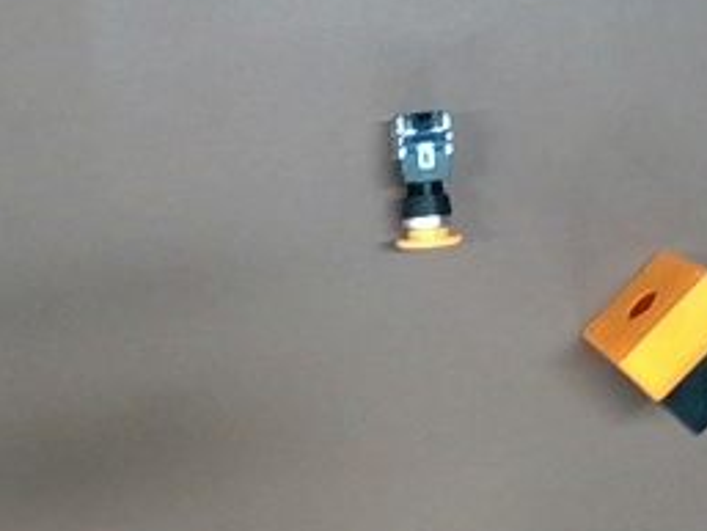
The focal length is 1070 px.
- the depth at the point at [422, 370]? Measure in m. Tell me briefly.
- The range from the camera to the point at [422, 370] is 0.663 m.
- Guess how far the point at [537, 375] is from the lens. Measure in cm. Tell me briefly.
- From where the picture was taken, the point at [537, 375] is about 67.0 cm away.
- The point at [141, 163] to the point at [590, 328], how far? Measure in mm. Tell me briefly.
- The Euclidean distance from the point at [141, 163] to the point at [590, 328] measures 291 mm.
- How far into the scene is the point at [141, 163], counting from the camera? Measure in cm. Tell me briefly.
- The distance from the camera to the point at [141, 163] is 62.7 cm.
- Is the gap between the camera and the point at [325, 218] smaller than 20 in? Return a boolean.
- false
